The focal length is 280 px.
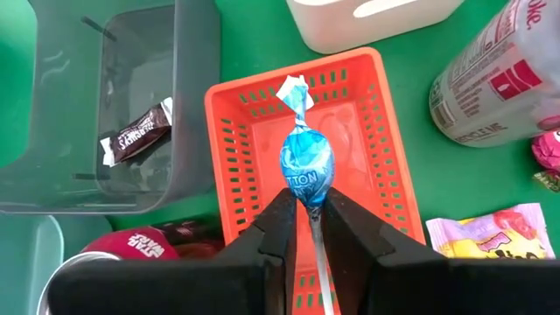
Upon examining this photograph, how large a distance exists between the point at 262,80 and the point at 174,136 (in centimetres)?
6.5

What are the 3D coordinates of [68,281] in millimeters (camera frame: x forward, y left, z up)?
(35, 26, -15)

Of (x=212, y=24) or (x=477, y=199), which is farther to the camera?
(x=212, y=24)

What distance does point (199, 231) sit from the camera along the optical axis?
169mm

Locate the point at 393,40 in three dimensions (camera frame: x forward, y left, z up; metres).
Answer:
(0.224, -0.091, 0.093)

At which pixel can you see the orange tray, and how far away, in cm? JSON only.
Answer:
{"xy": [241, 150], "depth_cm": 21.4}

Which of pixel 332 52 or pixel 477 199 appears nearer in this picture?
pixel 477 199

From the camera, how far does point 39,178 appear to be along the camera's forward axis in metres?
0.217

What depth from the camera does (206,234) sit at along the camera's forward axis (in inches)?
6.87

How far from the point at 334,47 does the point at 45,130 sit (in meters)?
0.236

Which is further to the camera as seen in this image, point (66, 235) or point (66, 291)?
point (66, 235)

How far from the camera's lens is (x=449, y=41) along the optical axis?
215mm

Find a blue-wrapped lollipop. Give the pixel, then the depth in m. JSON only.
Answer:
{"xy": [305, 166], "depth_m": 0.095}

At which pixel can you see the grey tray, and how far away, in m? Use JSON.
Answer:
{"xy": [189, 104], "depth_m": 0.181}

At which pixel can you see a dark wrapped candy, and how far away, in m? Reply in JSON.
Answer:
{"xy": [136, 132], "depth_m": 0.238}

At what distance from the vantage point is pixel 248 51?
9.77 inches

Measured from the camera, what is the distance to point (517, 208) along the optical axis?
18.7 centimetres

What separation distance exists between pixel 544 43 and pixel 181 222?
0.604ft

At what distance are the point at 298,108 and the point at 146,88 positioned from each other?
214mm

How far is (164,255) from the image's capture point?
0.127 m

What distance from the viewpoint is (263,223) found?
76mm
